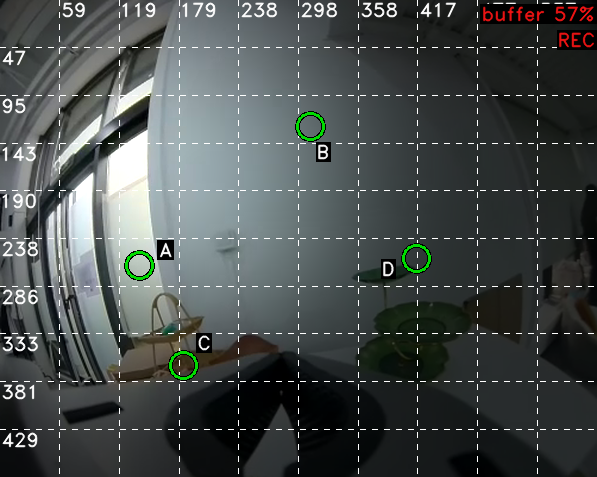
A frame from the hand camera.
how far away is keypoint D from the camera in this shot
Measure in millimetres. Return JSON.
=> {"answer_mm": 727}
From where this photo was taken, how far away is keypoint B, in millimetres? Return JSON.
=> {"answer_mm": 775}
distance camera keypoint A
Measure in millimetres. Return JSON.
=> {"answer_mm": 1050}
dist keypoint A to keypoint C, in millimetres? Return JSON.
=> {"answer_mm": 989}
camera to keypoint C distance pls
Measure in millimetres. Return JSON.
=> {"answer_mm": 491}
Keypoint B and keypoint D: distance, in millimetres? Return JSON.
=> {"answer_mm": 758}
